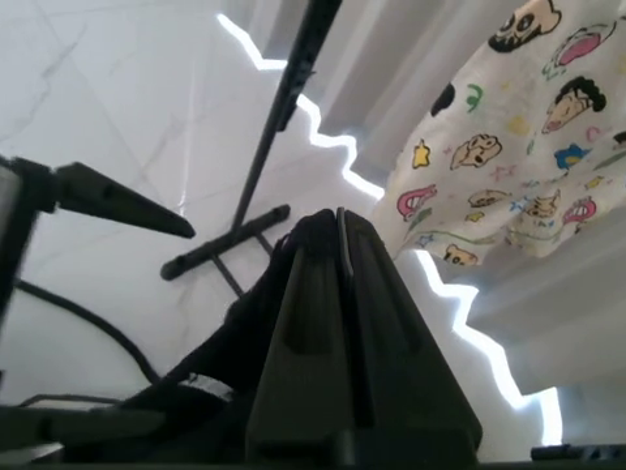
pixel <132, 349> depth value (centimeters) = 93
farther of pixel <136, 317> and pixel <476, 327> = pixel <476, 327>
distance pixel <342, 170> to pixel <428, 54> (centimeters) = 42
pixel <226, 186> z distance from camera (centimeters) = 121
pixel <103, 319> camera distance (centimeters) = 94
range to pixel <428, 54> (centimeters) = 108
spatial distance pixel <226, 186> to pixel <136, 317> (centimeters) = 44
